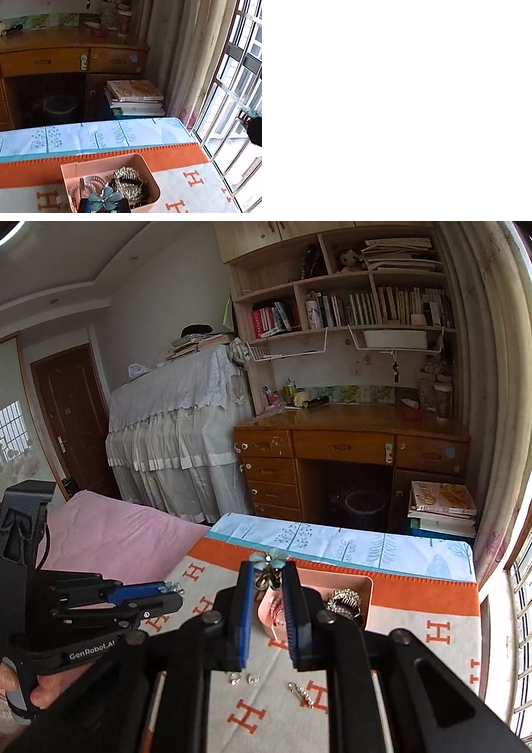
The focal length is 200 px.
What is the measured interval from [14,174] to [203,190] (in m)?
0.451

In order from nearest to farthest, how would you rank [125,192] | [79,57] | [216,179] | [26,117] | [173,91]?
[125,192] → [216,179] → [173,91] → [79,57] → [26,117]

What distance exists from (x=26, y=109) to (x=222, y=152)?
1.324m

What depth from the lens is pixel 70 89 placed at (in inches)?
56.97

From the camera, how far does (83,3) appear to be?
1.341m

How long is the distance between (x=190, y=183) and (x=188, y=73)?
19.78 inches

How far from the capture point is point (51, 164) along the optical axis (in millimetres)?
411

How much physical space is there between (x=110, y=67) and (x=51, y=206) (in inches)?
35.70

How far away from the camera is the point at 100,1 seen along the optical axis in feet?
4.447

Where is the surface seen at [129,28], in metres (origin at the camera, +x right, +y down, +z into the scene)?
(0.005, -0.517, 1.240)

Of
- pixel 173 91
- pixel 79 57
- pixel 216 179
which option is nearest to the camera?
pixel 216 179

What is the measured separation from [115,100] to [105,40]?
0.401 meters

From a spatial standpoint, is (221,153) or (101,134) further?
(221,153)

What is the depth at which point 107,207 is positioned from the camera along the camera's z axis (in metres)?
0.116

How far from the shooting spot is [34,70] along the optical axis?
99.0cm

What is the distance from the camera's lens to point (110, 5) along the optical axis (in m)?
1.316

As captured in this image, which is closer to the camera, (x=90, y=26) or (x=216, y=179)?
(x=216, y=179)

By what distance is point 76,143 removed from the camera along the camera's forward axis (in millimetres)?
484

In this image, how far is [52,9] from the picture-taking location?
1.295 meters

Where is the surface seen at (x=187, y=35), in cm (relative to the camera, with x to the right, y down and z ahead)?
(24.4, -31.1, 78.5)

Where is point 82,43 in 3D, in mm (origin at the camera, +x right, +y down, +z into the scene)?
(-246, -350, 1015)

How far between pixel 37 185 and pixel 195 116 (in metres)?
0.699

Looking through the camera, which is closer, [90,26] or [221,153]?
[221,153]
